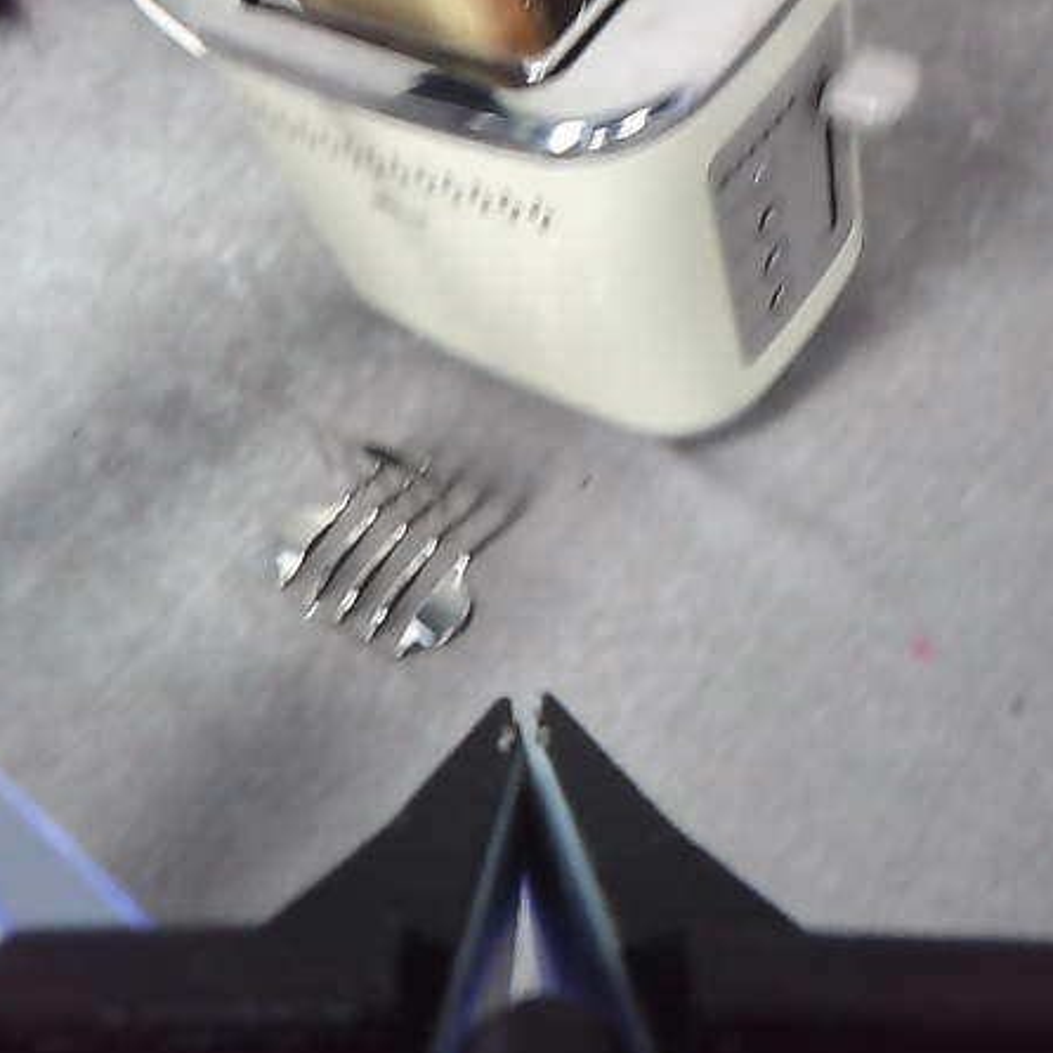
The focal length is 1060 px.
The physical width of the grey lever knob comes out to 0.03 m.
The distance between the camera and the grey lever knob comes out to 0.36 m.
